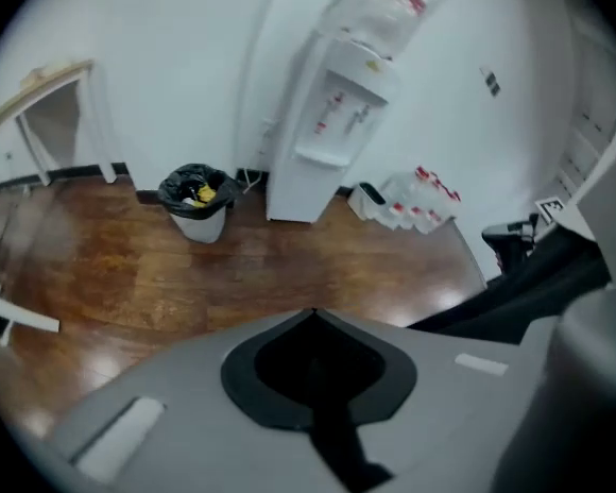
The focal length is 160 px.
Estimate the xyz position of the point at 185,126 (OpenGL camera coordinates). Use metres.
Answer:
(-0.438, 0.415, -0.396)

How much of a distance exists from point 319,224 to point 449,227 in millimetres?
2106

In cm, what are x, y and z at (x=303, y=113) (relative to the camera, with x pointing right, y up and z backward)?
(-1.6, 41.5, -40.6)

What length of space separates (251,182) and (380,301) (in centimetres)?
106.1

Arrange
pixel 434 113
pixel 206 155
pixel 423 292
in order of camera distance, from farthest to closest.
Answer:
pixel 423 292 > pixel 434 113 > pixel 206 155

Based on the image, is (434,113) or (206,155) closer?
(206,155)

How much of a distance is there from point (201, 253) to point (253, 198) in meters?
0.438

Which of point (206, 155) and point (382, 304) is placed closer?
point (206, 155)

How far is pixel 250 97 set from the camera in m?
0.521

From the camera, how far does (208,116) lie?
39.4cm

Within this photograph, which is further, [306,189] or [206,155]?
[306,189]

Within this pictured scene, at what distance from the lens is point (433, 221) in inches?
50.64

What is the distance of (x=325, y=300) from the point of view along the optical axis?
2.453 feet

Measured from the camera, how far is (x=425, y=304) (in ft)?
3.169

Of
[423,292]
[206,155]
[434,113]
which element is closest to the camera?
[206,155]

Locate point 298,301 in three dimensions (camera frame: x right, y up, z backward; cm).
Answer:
(-4.0, -24.5, -70.0)

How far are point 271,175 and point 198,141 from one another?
0.379m

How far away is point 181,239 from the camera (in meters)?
0.620

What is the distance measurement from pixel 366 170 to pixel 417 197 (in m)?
0.411

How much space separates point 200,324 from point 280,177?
658 mm

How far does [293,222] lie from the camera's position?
909 mm

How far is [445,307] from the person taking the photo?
1.034m

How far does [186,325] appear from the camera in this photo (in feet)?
1.590
